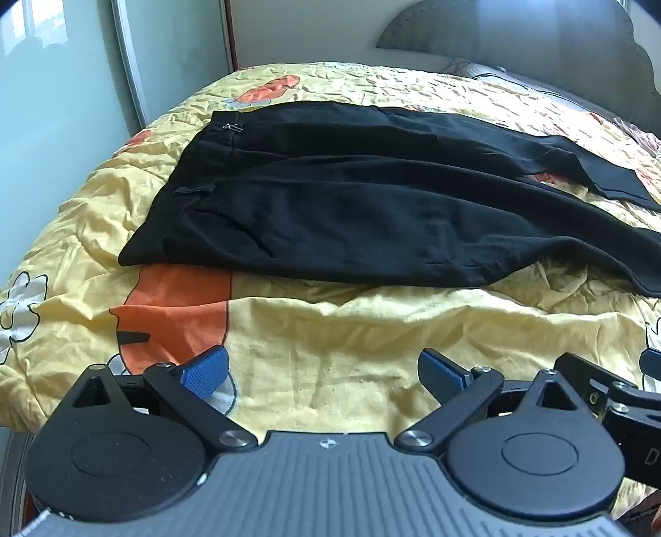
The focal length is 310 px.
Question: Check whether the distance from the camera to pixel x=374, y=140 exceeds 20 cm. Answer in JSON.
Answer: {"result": true}

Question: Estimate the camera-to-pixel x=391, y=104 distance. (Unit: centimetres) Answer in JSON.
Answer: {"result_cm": 45.2}

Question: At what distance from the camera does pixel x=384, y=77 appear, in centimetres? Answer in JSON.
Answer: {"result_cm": 58.8}

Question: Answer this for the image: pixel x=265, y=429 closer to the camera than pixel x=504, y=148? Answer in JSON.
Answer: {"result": true}

